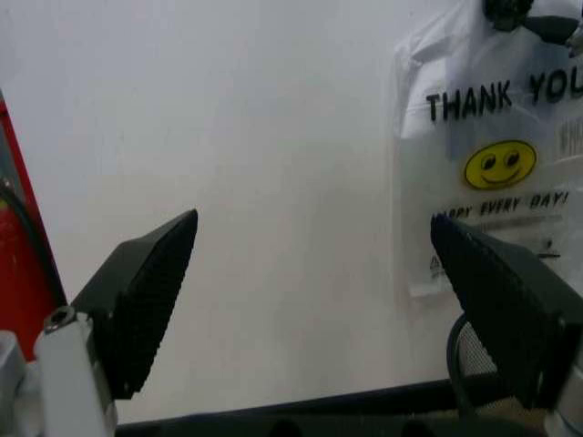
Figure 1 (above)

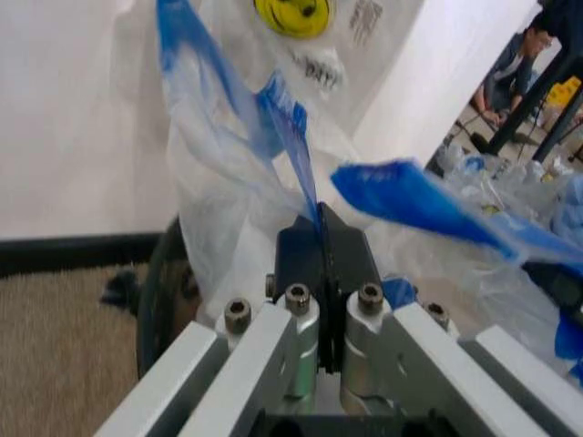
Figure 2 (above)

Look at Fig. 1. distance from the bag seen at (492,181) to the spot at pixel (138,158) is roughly 597 millimeters
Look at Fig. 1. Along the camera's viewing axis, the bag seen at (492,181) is 479 millimeters out.
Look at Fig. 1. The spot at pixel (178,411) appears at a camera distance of 628 millimeters.
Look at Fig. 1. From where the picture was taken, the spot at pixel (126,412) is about 636 millimeters away.
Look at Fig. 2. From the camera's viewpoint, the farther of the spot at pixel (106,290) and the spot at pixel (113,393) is the spot at pixel (106,290).
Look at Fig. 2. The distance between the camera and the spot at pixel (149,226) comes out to 465 millimeters.
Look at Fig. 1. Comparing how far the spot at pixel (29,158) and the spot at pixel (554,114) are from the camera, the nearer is the spot at pixel (554,114).
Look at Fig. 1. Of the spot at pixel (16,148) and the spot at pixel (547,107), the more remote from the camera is the spot at pixel (16,148).
